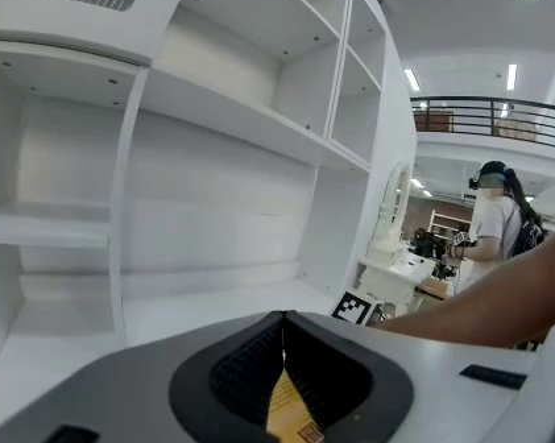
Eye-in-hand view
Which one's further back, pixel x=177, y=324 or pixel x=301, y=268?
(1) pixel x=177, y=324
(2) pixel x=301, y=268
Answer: 2
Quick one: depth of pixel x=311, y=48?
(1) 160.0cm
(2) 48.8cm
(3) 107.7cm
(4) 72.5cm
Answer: 2
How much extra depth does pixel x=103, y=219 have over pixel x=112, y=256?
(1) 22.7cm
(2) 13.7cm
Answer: 2
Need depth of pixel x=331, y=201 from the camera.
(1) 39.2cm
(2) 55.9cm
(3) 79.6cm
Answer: 3
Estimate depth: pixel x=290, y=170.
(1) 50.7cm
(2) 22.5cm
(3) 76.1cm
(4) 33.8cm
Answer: 3
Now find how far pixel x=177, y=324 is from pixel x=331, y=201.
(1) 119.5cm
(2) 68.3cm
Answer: 2
